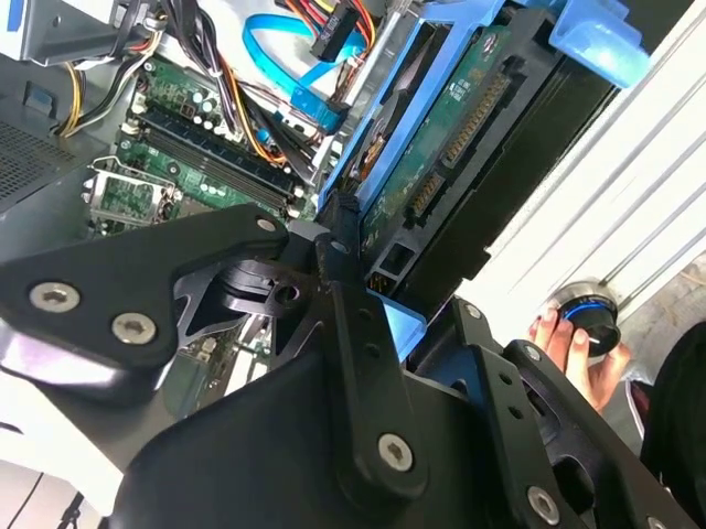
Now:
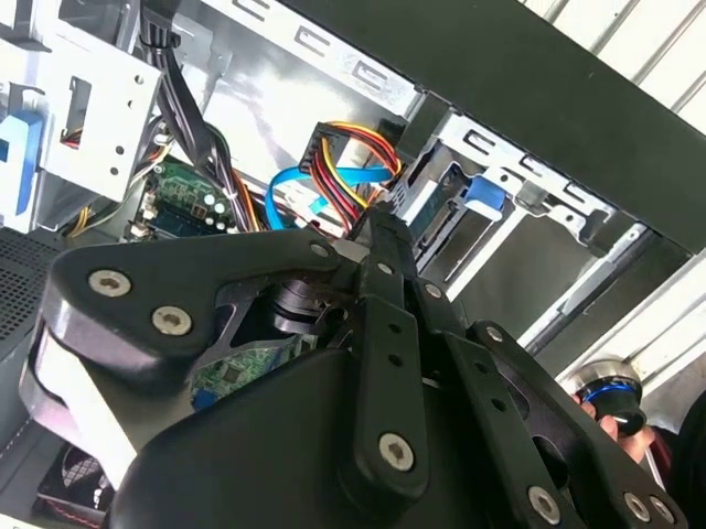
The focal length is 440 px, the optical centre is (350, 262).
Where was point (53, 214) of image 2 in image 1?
[43, 53]
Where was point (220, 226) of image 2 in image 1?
[207, 126]
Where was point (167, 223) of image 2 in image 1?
[156, 118]
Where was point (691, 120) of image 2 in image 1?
hidden
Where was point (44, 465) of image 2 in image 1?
hidden
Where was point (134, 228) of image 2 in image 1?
[125, 126]
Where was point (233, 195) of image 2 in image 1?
[218, 73]
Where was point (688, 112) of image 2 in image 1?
hidden
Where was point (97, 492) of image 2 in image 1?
hidden
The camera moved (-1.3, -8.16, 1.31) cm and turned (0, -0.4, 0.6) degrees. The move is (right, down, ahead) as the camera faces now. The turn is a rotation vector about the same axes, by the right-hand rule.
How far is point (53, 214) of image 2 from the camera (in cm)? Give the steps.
In image 1: (43, 53)
Lens distortion: small
With the camera's turn undone = (43, 53) rotated by (0, 0.4, -0.6) degrees = (45, 57)
Parallax in y = 57 - 214 = -157 px
Pixels from centre = 57 - 262 = -205 px
Depth = (focal length × move down - pixels from centre × move ahead) / parallax = (440 × (-8.16) - (-205) × 1.31) / (-157) = (-3590.4 - (-268.55)) / (-157) = -3321.85 / (-157) = 21.2 cm
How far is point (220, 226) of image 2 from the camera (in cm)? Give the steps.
In image 1: (207, 126)
Lens distortion: small
With the camera's turn undone = (207, 126) rotated by (0, 0.4, -0.6) degrees = (209, 128)
Parallax in y = 128 - 226 = -98 px
Pixels from centre = 128 - 262 = -134 px
Depth = (focal length × move down - pixels from centre × move ahead) / parallax = (440 × (-8.16) - (-134) × 1.31) / (-98) = (-3590.4 - (-175.54)) / (-98) = -3414.86 / (-98) = 34.8 cm
